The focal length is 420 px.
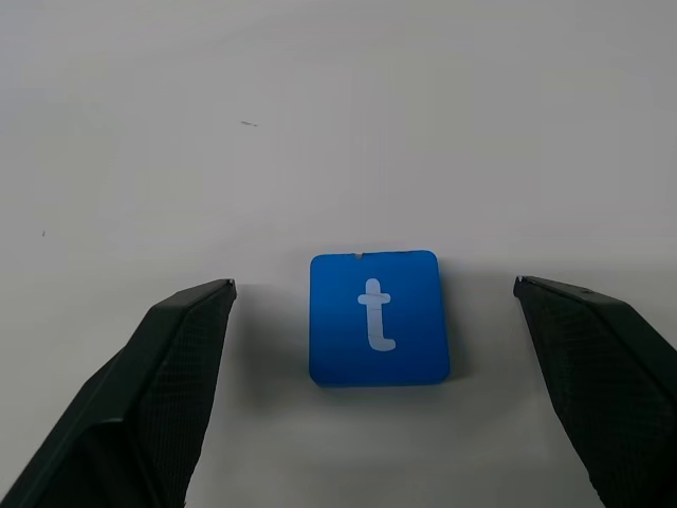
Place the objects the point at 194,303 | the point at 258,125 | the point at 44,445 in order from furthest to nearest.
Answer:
1. the point at 258,125
2. the point at 194,303
3. the point at 44,445

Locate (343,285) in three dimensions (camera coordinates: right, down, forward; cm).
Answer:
(0.3, 0.8, 10.4)

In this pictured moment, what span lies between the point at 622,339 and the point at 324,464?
0.226 feet

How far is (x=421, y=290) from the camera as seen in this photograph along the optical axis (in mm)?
103

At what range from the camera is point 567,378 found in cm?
8.1

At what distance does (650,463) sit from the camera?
0.060 metres

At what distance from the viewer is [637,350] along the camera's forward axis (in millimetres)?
64

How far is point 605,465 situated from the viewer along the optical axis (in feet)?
0.227

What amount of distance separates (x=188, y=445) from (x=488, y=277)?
85 millimetres

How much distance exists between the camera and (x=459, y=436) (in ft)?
0.330

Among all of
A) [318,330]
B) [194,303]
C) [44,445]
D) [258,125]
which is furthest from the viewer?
[258,125]

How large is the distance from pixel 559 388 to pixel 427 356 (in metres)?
0.027

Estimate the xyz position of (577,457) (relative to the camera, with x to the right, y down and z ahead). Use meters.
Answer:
(0.054, 0.045, 0.091)

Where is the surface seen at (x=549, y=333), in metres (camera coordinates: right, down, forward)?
(0.046, 0.017, 0.088)

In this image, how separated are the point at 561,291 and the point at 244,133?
112 millimetres

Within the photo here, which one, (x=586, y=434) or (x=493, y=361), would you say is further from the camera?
(x=493, y=361)

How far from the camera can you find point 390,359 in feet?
0.318

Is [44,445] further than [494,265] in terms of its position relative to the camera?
No

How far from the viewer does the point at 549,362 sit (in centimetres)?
8.8

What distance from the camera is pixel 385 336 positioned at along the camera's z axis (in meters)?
0.099

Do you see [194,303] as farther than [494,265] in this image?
No
